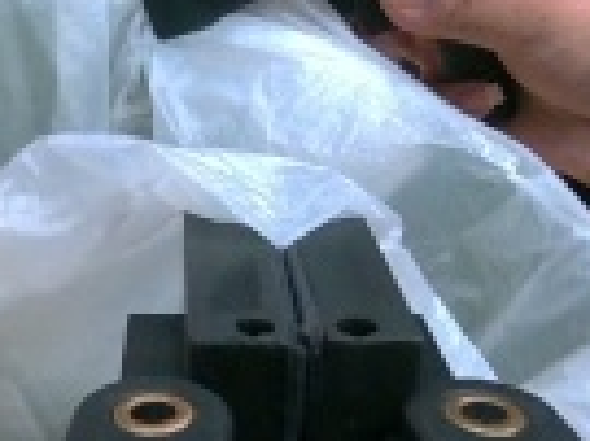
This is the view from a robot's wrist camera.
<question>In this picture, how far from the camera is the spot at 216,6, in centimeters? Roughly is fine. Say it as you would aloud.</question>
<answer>twenty-nine centimetres</answer>
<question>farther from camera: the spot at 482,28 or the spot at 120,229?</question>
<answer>the spot at 482,28</answer>
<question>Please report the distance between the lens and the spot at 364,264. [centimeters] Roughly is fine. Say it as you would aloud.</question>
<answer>ten centimetres</answer>
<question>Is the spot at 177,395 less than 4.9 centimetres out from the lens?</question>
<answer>nope</answer>
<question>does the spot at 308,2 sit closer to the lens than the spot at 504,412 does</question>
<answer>nope</answer>
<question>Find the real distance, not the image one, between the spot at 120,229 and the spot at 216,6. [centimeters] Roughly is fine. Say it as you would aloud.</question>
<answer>seventeen centimetres</answer>
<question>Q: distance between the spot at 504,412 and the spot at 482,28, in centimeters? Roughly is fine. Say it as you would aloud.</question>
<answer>twenty-six centimetres</answer>
